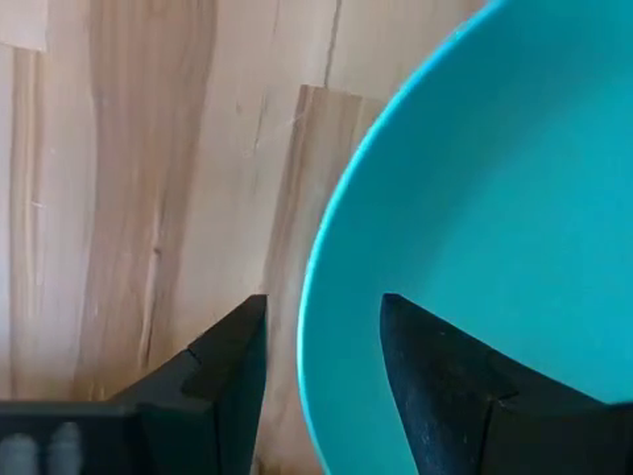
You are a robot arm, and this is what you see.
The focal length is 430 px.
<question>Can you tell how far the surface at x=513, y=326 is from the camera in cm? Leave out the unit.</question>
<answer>18.2</answer>
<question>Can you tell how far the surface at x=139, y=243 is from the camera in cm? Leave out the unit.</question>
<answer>16.6</answer>
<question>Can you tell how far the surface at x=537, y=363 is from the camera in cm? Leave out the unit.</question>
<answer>18.7</answer>
